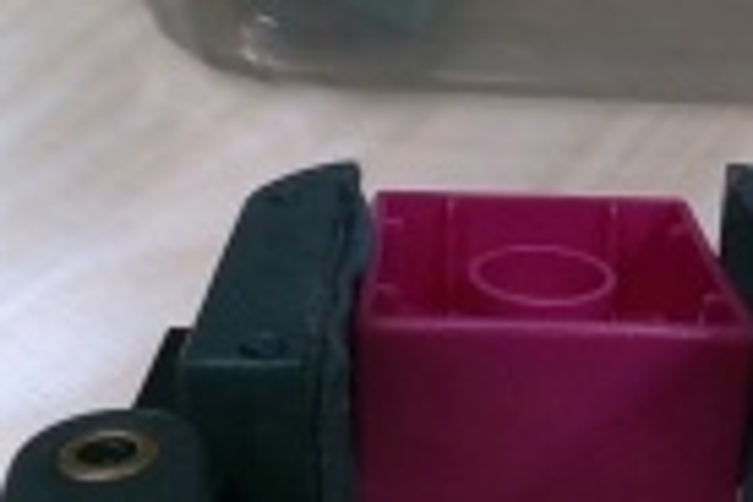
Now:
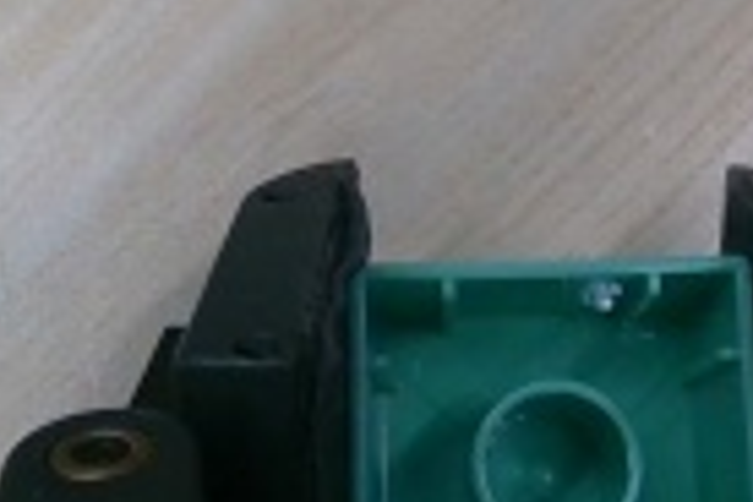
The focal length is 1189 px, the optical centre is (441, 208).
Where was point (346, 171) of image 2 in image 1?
on the gripper
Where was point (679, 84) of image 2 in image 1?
out of view
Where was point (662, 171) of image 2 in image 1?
out of view
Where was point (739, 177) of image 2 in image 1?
on the gripper
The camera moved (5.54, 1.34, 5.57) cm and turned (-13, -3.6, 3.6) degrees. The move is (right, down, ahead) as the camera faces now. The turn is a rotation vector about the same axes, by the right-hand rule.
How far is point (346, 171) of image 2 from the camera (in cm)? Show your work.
Match in image 1: it moves with the camera, so can't triangulate
Depth by eye ~ 10.2 cm
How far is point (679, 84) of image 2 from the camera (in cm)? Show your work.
Match in image 1: out of view, so can't triangulate
Depth by eye ~ 12.3 cm
